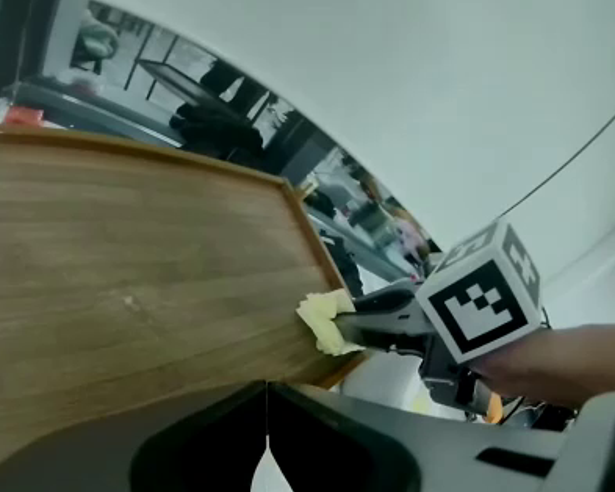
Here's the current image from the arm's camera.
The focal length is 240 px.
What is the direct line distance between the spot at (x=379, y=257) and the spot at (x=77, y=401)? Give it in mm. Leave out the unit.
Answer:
1378
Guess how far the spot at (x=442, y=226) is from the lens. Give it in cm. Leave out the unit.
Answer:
92.5
